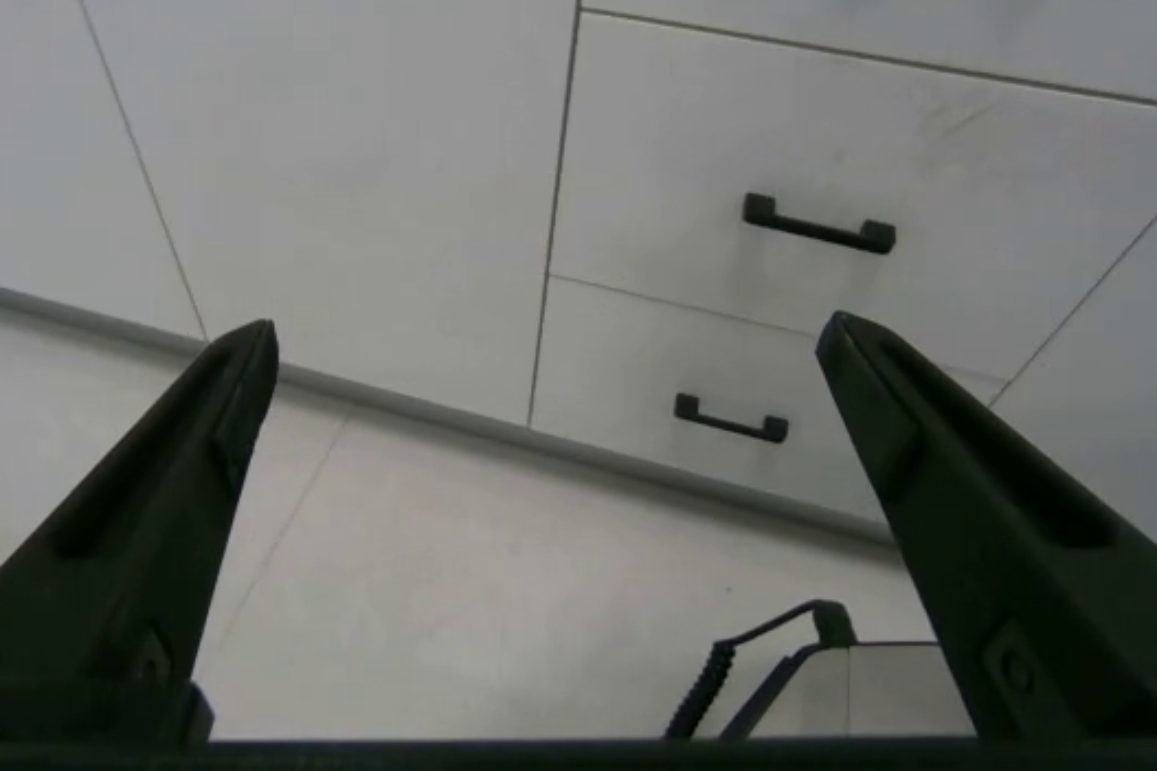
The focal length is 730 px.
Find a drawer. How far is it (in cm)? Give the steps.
Pixel: (1015, 176)
Endpoints: (564, 157), (1123, 250)
Size in pixels = √((1123 − 564)² + (250 − 157)²) = 567 px
Physical size ≈ 37.3 cm
Depth = focal length × physical size ÷ size in pixels = 730 × 37.3 ÷ 567 = 48.0 cm
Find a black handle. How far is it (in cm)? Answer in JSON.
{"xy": [872, 240], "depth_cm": 49.2}
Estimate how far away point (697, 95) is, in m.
0.48
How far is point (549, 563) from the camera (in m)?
0.78
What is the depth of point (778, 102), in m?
0.47
